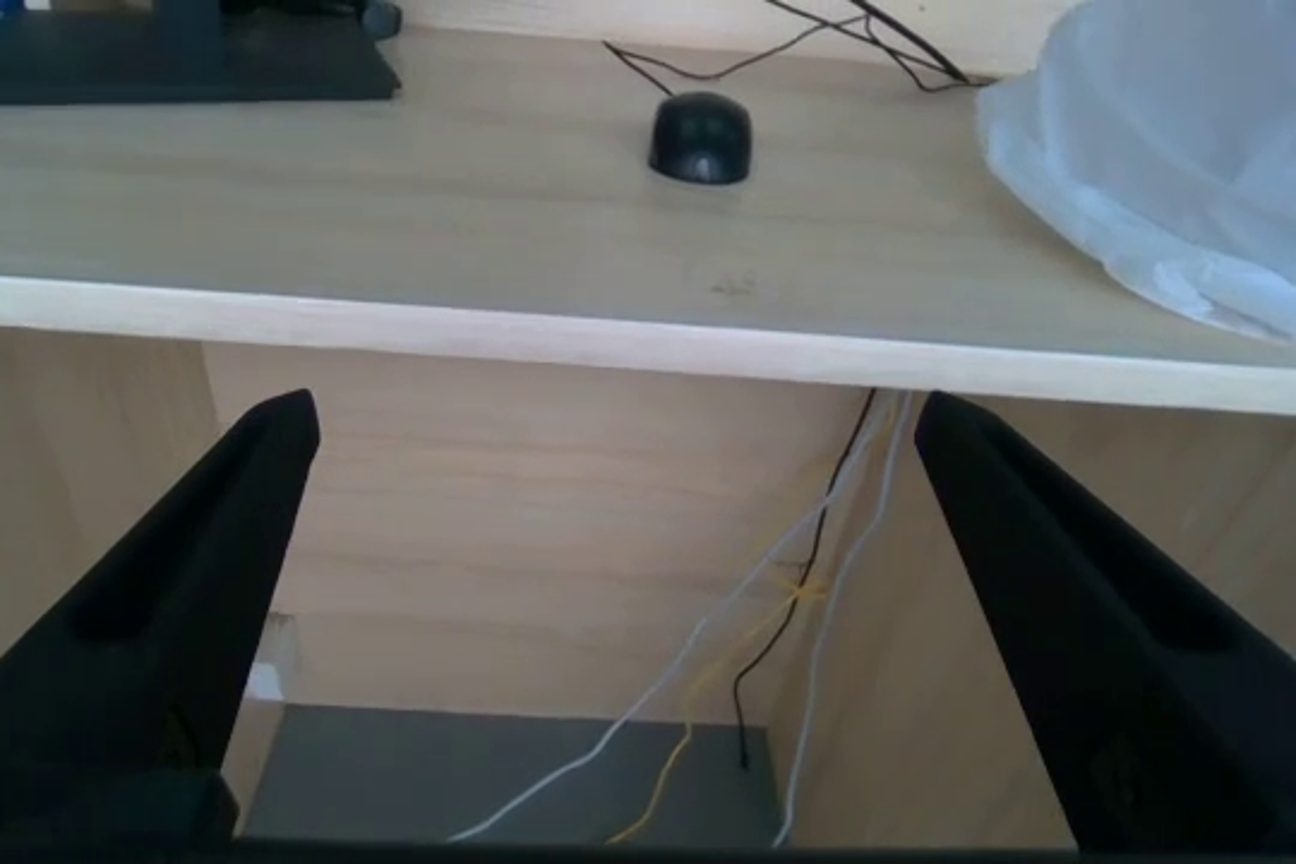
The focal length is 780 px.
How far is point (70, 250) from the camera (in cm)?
27.7
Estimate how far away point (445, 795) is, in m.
1.060
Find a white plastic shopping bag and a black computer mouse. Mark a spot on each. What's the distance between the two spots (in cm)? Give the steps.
White plastic shopping bag: at (1160, 133), depth ≈ 29.4 cm
Black computer mouse: at (702, 133), depth ≈ 37.0 cm
Difference across the image ≈ 16.5 cm
Depth difference = 37.0 - 29.4 = 7.6 cm
Distance = √(difference across the image² + depth difference²) = √(16.5² + 7.6²) = 18.2 cm
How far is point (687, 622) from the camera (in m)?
1.026
